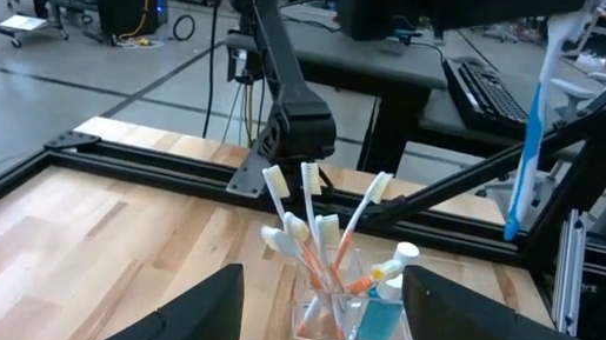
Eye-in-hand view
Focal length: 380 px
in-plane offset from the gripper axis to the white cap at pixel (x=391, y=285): 3.1 in right; 4.7 in down
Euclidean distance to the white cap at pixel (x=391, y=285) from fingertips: 9.6 in
